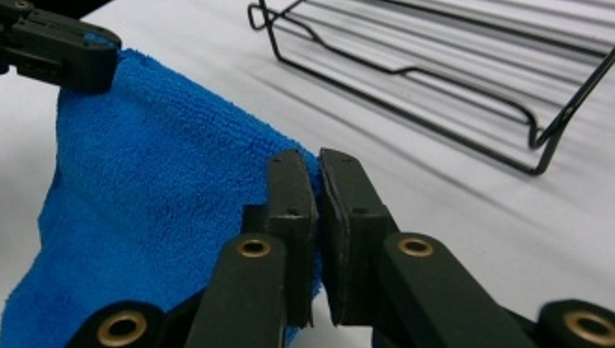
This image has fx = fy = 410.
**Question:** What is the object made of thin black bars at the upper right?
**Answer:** It is a wire rack.

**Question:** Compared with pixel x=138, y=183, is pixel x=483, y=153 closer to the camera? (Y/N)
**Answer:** N.

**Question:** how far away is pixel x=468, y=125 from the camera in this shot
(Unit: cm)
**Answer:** 24.2 cm.

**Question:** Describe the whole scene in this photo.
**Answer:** A black gripper in the foreground pinches a blue, fuzzy cloth, while another black gripper at the upper left holds the cloth too. A black wire rack stands at the upper right. Everything is set over a plain white surface.

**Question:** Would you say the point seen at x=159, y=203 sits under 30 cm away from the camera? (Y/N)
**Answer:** Y.

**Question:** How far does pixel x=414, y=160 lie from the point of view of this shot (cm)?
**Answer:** 23.3 cm.

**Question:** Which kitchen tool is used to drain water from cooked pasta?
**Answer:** A colander

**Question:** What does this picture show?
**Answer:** Two black robot grippers are holding a blue cloth above a white surface, near a black wire rack.

